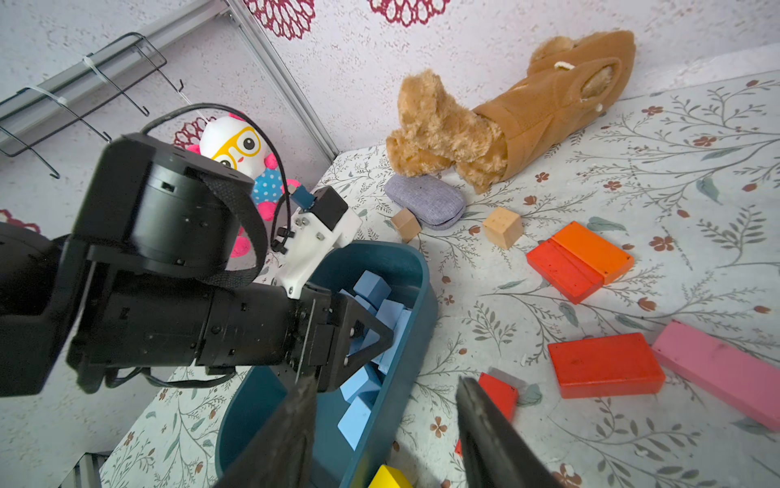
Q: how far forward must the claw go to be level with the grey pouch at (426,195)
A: Around 300 mm
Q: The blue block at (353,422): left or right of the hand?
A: Left
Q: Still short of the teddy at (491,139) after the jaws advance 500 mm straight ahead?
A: Nope
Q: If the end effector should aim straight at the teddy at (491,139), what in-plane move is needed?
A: 119 mm right / 43 mm up
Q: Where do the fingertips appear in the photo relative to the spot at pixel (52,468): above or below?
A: Above
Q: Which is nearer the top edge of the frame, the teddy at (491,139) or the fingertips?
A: The teddy at (491,139)
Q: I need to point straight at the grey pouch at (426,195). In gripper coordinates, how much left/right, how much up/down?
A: 52 mm right / 31 mm down
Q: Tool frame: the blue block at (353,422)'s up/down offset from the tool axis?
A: 156 mm down
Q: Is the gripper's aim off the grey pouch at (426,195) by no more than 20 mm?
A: Nope
